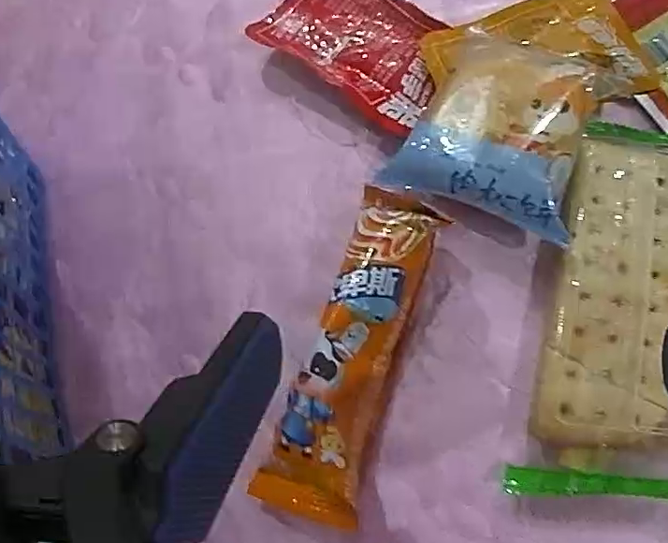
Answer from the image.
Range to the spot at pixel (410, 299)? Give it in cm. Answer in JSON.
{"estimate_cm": 16.7}
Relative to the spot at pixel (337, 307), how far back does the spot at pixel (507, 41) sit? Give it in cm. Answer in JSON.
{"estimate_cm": 2.5}
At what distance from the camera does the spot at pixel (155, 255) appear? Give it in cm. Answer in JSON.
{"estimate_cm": 20.3}
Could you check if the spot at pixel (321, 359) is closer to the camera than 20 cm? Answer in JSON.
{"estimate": true}
